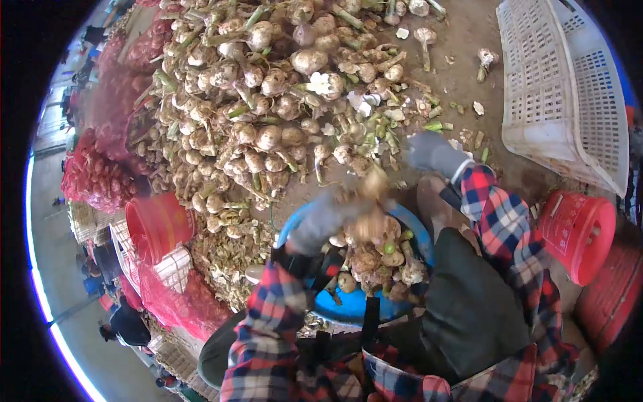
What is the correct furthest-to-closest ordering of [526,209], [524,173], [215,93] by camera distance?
[524,173] → [215,93] → [526,209]

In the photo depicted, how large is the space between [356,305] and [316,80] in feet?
1.891

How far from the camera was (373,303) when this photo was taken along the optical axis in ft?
1.350

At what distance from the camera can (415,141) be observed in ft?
1.125

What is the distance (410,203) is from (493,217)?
0.269 meters

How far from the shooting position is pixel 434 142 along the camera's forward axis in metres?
0.316

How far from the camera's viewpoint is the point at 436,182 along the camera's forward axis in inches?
17.73

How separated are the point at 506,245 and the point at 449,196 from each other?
0.142 metres

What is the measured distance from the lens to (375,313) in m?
0.400

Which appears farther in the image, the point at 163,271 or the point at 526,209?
the point at 163,271

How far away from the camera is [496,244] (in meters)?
0.221

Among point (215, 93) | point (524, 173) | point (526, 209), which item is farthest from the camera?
point (524, 173)

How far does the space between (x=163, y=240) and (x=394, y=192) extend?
2.443 feet

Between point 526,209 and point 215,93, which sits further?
point 215,93

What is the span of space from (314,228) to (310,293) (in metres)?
0.116

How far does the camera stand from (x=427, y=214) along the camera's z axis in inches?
17.49

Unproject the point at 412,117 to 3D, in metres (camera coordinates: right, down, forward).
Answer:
(0.177, -0.208, 0.451)

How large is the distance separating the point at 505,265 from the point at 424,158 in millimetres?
222

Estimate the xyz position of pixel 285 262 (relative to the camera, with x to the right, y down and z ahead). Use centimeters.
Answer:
(-7.2, 7.9, 25.6)

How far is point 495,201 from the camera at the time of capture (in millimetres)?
230

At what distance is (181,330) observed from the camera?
3.785 feet

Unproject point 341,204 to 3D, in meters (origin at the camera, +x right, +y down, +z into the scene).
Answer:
(0.002, 0.003, 0.251)

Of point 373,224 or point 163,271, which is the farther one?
point 163,271
